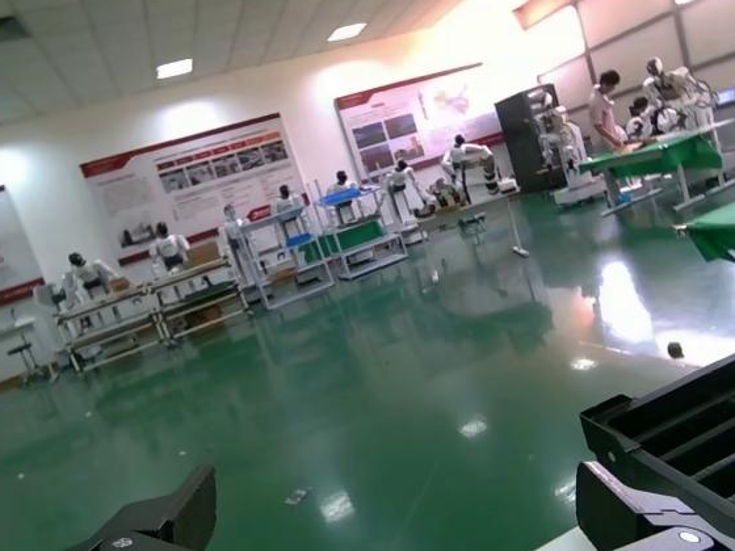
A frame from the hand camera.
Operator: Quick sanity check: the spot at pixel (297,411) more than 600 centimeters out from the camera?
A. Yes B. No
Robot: B. No
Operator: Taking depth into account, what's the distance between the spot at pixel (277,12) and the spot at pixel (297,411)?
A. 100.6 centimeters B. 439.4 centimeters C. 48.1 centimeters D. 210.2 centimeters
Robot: B. 439.4 centimeters
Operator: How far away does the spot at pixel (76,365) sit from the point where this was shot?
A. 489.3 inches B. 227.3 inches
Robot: B. 227.3 inches
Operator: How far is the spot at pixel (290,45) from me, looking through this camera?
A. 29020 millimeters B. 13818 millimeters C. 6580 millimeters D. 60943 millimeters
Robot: C. 6580 millimeters
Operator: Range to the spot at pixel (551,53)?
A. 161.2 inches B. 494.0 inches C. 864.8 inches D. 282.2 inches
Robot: D. 282.2 inches
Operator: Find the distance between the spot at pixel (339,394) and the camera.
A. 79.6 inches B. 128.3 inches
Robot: B. 128.3 inches
